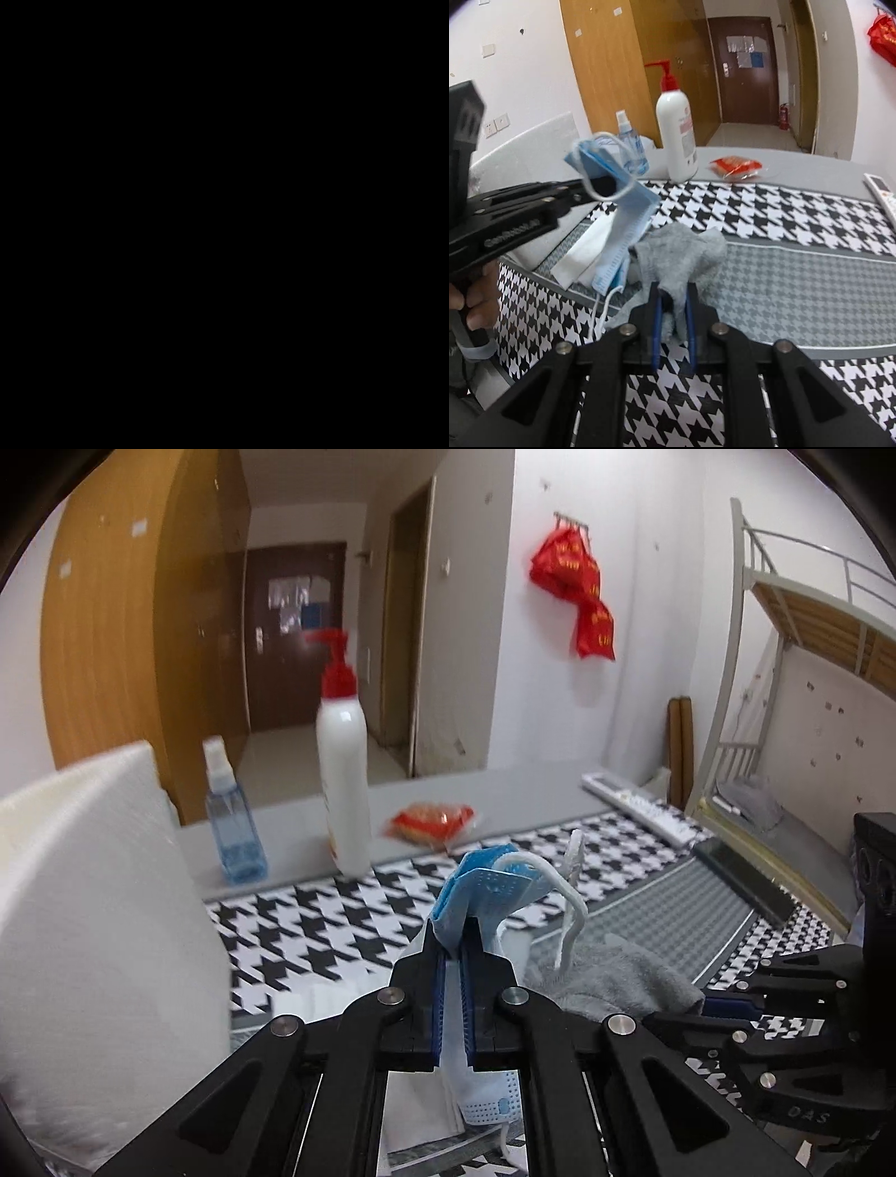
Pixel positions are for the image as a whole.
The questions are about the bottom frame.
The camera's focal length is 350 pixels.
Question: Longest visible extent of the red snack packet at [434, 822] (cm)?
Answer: 7.8 centimeters

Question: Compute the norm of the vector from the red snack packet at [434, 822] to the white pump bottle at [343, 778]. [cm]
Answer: 11.6 centimeters

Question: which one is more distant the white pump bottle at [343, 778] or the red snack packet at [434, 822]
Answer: the red snack packet

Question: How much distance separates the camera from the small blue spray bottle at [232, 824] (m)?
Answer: 0.244 meters

